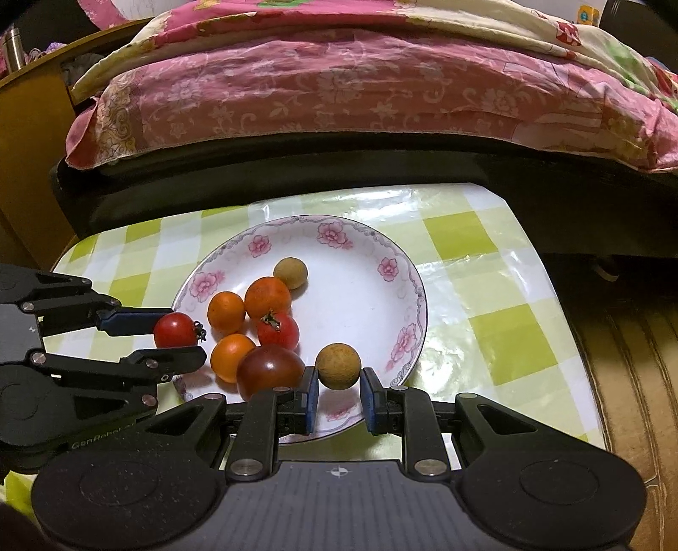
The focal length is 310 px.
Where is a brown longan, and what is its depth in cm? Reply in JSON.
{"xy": [339, 366], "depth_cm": 14.1}
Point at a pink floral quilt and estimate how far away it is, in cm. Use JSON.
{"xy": [339, 84], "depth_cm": 24.9}
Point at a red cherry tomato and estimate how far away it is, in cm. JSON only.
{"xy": [175, 330], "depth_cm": 17.6}
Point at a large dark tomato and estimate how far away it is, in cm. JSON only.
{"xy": [268, 372], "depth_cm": 16.5}
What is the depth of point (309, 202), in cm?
30.9
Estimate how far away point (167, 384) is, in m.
0.211
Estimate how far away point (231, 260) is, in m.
0.253
